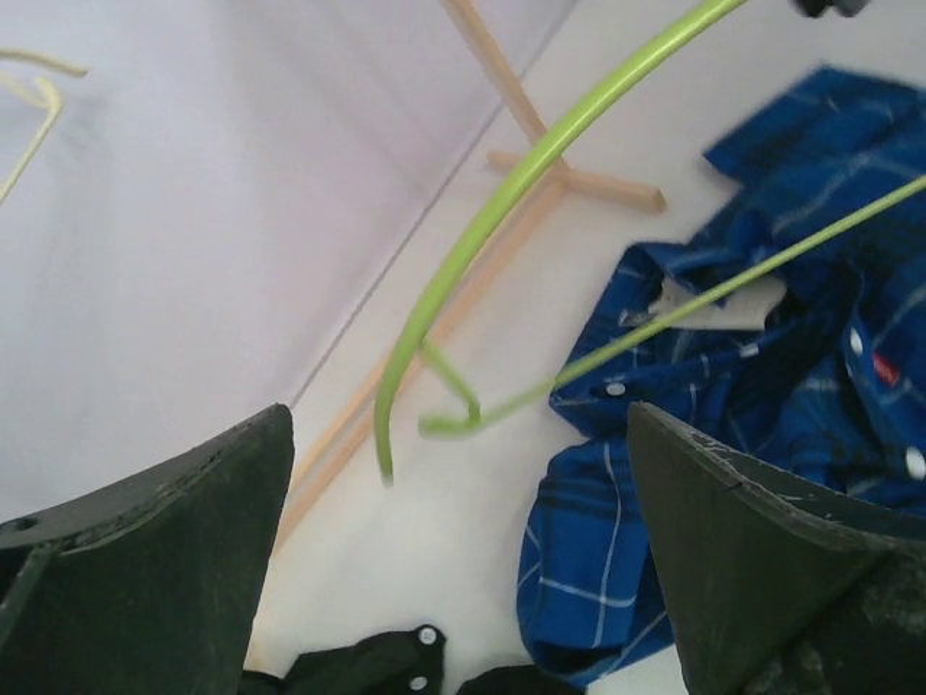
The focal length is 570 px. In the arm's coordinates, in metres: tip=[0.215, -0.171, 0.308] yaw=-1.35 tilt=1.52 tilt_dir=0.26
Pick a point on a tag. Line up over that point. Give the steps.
Tag: pixel (886, 369)
Where the gripper would land: (720, 610)
Offset right in the picture ≈ 0.132 m
Offset up in the picture ≈ 0.106 m
Picture right, in the arm's axes = (cos(yaw), sin(yaw)) = (cos(-1.35), sin(-1.35)) = (0.219, -0.976)
Picture up, in the arm's axes = (-sin(yaw), cos(yaw)) = (0.976, 0.219)
Move = offset right × picture right + offset up × picture up = 0.132 × (0.219, -0.976) + 0.106 × (0.976, 0.219) = (0.132, -0.106) m
Goal = tip + move = (0.215, -0.171) + (0.132, -0.106) = (0.347, -0.277) m
Distance to move = √(0.132² + (-0.106)²) = 0.169 m
Lined up to begin with (within 0.02 m)? 0.169 ≥ 0.02, so no
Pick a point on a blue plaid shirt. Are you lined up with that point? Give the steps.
Blue plaid shirt: pixel (818, 394)
Where the gripper would land: (720, 610)
Offset right in the picture ≈ 0.093 m
Offset up in the picture ≈ 0.085 m
Picture right, in the arm's axes = (cos(yaw), sin(yaw)) = (cos(-1.35), sin(-1.35)) = (0.219, -0.976)
Picture up, in the arm's axes = (-sin(yaw), cos(yaw)) = (0.976, 0.219)
Move = offset right × picture right + offset up × picture up = 0.093 × (0.219, -0.976) + 0.085 × (0.976, 0.219) = (0.103, -0.072) m
Goal = tip + move = (0.215, -0.171) + (0.103, -0.072) = (0.318, -0.243) m
Distance to move = √(0.103² + (-0.072)²) = 0.126 m
Lined up (within 0.02 m)? 0.126 ≥ 0.02, so no
